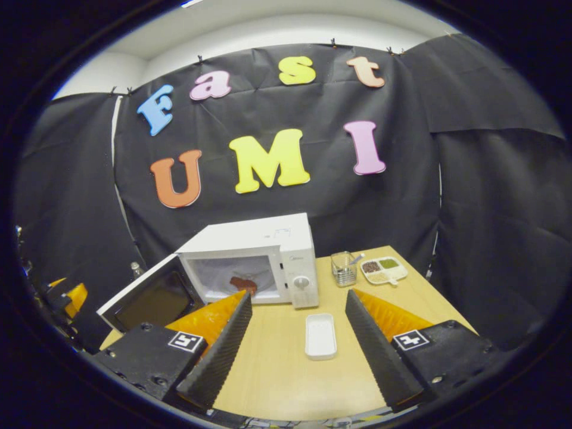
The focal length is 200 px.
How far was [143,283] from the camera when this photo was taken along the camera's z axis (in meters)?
0.346

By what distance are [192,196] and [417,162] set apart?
121.8 centimetres

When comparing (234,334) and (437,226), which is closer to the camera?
(234,334)

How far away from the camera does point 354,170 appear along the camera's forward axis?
2.818 ft

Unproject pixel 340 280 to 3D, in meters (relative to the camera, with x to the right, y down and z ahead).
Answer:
(0.186, 0.256, 0.601)

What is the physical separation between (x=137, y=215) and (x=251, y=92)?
998 mm

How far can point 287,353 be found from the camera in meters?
0.351

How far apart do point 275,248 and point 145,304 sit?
39.4 cm

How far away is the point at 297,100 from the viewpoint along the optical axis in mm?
808

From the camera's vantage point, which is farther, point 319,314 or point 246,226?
point 246,226

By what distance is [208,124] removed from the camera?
0.824 m

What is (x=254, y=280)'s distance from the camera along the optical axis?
63.8 cm

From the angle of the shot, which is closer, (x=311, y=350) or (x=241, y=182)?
(x=311, y=350)

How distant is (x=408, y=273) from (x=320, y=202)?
542 mm

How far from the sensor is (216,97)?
2.538 ft

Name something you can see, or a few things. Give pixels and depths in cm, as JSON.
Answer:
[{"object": "microwave", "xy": [260, 255], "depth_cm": 48.6}]

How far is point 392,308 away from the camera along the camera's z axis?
0.093 meters

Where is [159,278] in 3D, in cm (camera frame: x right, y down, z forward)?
(-34.6, 19.3, 40.6)
